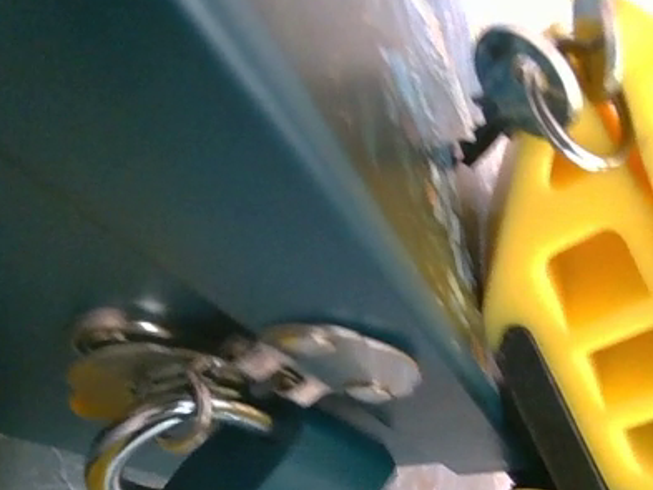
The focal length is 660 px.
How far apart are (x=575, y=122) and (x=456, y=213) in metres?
0.018

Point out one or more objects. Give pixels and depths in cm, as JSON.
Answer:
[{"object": "key", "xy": [517, 75], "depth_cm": 7.4}]

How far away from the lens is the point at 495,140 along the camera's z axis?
8.5 cm

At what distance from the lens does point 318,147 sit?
0.145ft

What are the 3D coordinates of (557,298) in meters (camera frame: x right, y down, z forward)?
(0.028, 0.007, 0.079)

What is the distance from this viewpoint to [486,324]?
82 mm

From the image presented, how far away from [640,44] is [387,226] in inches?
1.51

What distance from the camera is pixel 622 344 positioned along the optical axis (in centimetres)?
8.1

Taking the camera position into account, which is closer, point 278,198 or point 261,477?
point 278,198

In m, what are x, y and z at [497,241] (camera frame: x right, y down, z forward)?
(0.021, 0.000, 0.081)

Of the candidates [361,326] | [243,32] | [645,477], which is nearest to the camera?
[243,32]

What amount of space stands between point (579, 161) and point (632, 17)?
0.016 meters

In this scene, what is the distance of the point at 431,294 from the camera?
57 millimetres

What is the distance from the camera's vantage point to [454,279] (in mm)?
69

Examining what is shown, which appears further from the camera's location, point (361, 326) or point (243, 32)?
point (361, 326)

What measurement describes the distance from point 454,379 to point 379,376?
1.0 centimetres

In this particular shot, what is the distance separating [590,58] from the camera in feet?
0.233

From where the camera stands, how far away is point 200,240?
0.050m
